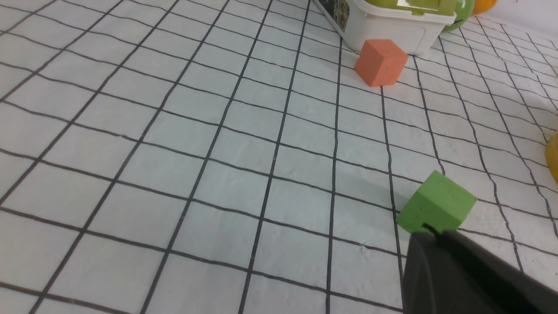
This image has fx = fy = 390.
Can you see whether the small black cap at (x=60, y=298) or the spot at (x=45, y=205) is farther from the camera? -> No small black cap in this image
Report the depth value at the spot at (x=477, y=210). -> Roughly 0.326 m
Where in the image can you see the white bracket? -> White bracket not visible
Taking depth into account, what's the distance between the white tablecloth at (x=183, y=144) and the spot at (x=189, y=283)? -> Roughly 0.114 m
Estimate how far the green cube at (x=436, y=209) lies from the spot at (x=162, y=216) in the physical scene. -> Roughly 0.177 m
